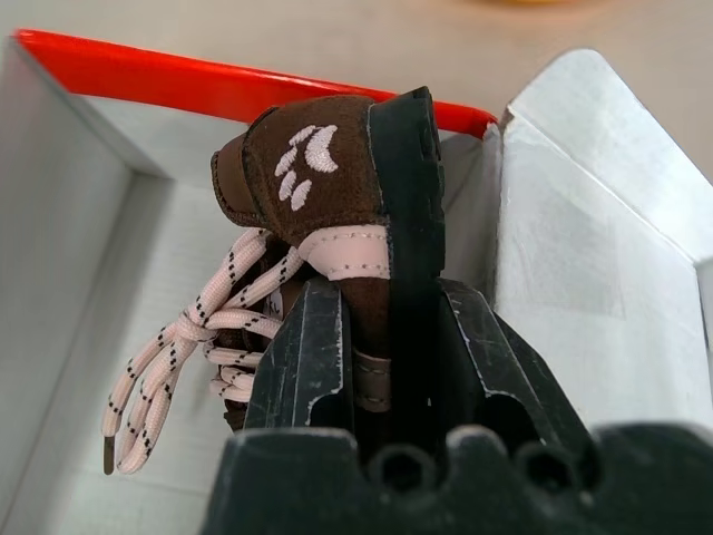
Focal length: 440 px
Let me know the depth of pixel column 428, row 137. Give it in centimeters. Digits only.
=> 8
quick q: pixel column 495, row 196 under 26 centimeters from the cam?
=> yes
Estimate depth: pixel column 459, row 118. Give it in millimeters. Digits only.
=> 136
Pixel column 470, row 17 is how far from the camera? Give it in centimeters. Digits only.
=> 27
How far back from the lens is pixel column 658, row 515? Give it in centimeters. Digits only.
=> 5
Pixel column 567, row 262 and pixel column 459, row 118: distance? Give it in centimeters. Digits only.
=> 5
